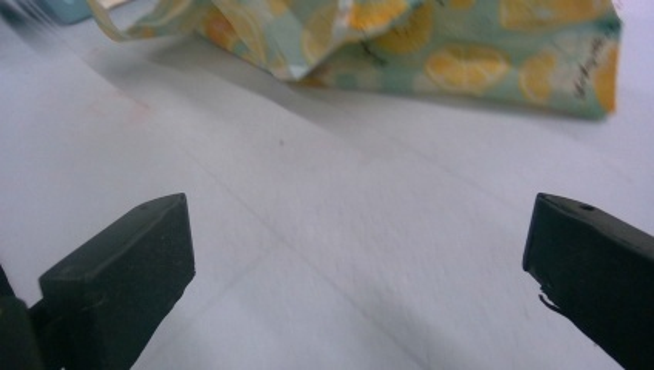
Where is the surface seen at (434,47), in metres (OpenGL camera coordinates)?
(0.073, 0.093, -0.227)

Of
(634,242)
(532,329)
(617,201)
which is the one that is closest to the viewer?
(634,242)

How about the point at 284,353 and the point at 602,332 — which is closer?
the point at 602,332

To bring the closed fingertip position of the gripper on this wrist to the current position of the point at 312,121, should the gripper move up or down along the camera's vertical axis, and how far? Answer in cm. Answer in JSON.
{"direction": "up", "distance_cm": 4.8}

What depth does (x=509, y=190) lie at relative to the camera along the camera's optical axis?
0.582 ft

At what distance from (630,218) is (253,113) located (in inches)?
8.58

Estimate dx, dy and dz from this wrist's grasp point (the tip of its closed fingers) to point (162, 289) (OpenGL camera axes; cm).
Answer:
(-4.6, -1.7, 3.7)

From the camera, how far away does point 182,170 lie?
203 mm

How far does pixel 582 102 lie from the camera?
203 mm

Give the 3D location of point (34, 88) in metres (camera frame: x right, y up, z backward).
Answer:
(-0.234, 0.077, -0.268)

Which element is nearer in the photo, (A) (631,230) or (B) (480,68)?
(A) (631,230)

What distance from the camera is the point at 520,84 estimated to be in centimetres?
21.3

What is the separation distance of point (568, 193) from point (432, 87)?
0.344 ft

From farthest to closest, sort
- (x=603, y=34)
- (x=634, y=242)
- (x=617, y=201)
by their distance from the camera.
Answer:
(x=603, y=34)
(x=617, y=201)
(x=634, y=242)

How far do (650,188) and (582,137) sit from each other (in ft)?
0.14

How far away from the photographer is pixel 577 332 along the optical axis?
0.14 meters

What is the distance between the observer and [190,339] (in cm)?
14.4

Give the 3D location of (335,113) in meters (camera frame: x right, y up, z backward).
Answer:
(0.006, 0.047, -0.222)

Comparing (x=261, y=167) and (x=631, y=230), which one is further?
(x=261, y=167)

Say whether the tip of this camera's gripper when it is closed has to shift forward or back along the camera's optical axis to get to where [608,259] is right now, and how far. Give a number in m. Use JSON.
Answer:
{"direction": "back", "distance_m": 0.046}

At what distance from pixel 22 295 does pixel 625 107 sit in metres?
0.36

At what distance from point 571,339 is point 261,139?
0.606 ft

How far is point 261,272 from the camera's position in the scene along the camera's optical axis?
160 mm

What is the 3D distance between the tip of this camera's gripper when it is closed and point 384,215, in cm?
6.5

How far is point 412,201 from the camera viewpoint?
177 millimetres

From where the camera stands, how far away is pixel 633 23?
26.6 cm

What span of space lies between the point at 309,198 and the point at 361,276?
51 millimetres
